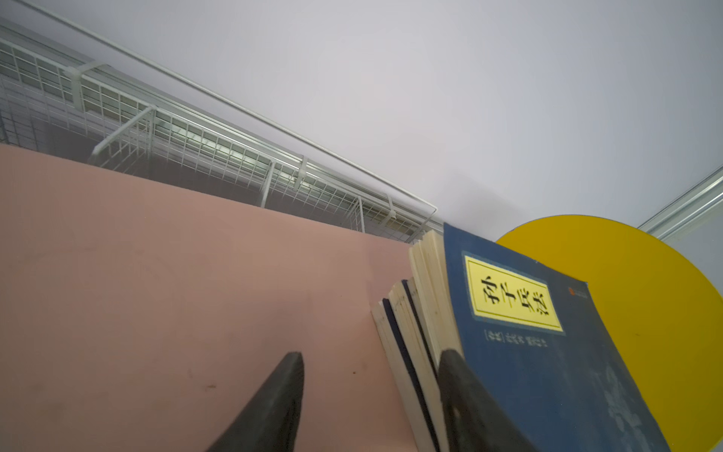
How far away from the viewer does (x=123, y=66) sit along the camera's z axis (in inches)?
9.19

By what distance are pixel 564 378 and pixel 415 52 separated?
28.1cm

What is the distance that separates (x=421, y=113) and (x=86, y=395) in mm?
320

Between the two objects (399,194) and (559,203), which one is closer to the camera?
(399,194)

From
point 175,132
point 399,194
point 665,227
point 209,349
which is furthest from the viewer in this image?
point 665,227

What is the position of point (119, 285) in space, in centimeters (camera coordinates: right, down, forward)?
(-10.7, 2.6, 11.0)

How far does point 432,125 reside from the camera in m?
0.310

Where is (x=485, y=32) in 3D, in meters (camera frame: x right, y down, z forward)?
(0.123, -0.183, 0.262)

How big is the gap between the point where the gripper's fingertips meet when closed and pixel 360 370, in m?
0.052

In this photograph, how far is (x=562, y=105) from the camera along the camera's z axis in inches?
12.42

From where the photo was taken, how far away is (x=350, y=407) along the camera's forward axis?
0.123 m

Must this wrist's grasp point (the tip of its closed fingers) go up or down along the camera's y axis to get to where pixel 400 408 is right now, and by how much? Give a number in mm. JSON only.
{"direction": "down", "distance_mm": 42}

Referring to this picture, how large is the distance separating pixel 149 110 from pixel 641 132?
59.1 cm

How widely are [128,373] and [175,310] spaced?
0.026m

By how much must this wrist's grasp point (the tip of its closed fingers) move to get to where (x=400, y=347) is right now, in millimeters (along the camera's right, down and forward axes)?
(21, 17, 53)

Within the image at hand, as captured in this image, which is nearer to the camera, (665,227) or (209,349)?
(209,349)

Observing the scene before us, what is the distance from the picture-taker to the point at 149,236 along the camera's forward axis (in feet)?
0.429

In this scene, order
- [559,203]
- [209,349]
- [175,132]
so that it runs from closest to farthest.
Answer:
[209,349]
[175,132]
[559,203]

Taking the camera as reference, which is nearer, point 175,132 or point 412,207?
point 175,132

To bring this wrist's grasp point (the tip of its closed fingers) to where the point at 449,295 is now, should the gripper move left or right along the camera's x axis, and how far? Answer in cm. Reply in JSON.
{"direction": "right", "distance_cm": 4.1}

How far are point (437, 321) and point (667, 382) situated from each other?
196mm

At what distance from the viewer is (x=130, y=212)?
134 millimetres

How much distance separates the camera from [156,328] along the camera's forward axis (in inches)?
4.18

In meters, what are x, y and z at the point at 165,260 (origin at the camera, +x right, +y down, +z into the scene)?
(-0.100, 0.018, 0.127)

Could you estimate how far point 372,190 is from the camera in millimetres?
344

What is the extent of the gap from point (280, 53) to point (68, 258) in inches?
8.84

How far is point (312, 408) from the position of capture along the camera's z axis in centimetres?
11.5
